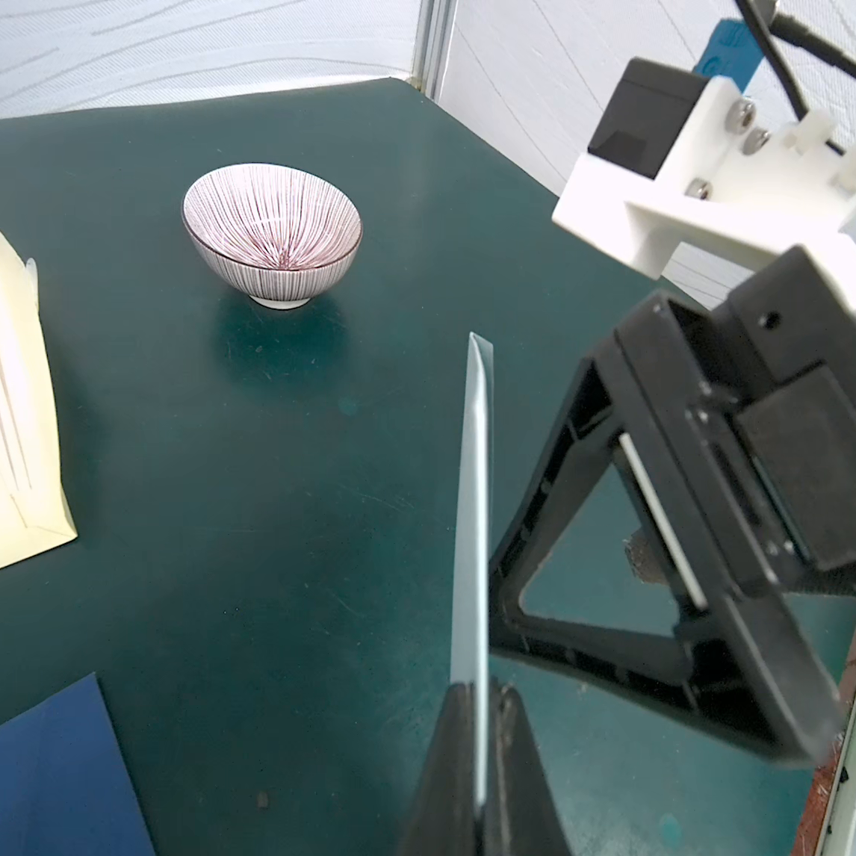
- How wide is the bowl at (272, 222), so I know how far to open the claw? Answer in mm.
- Just about 114 millimeters.
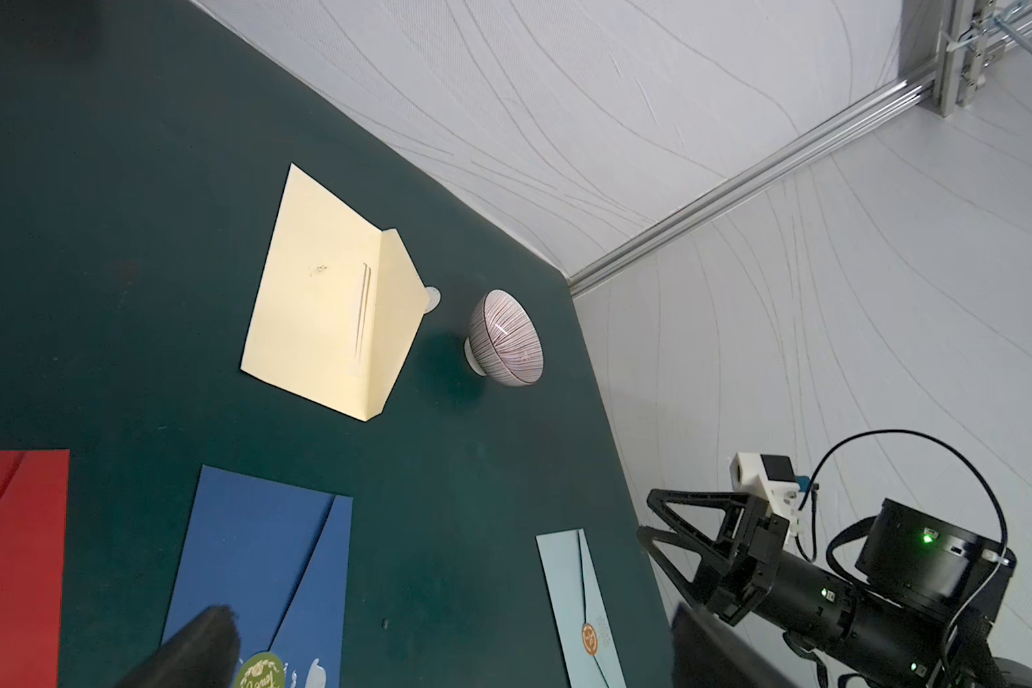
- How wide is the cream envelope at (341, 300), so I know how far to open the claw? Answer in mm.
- Just about 134 millimeters.
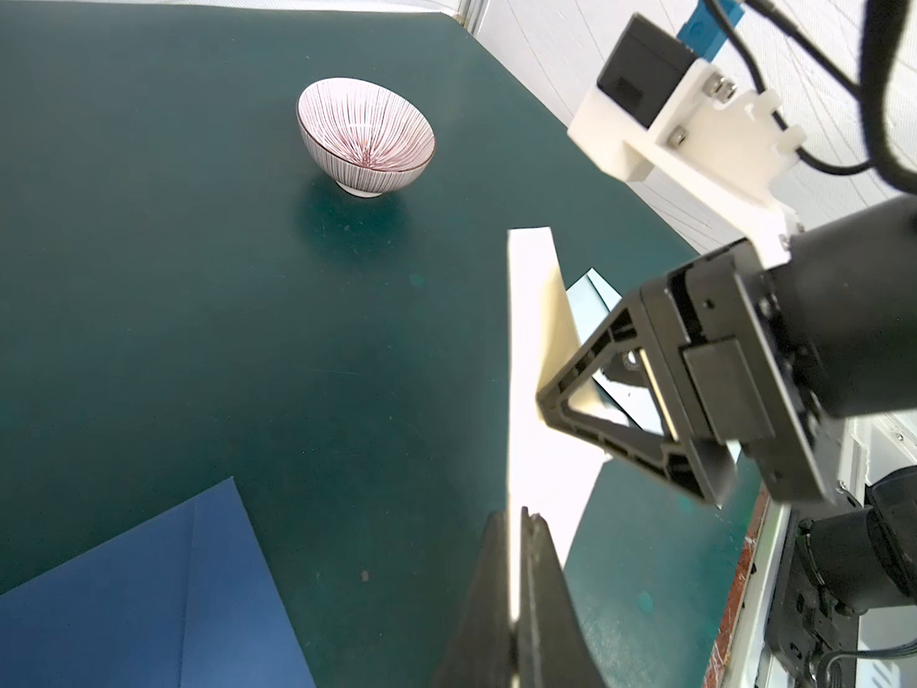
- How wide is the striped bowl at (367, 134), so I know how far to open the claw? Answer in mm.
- Just about 113 millimeters.
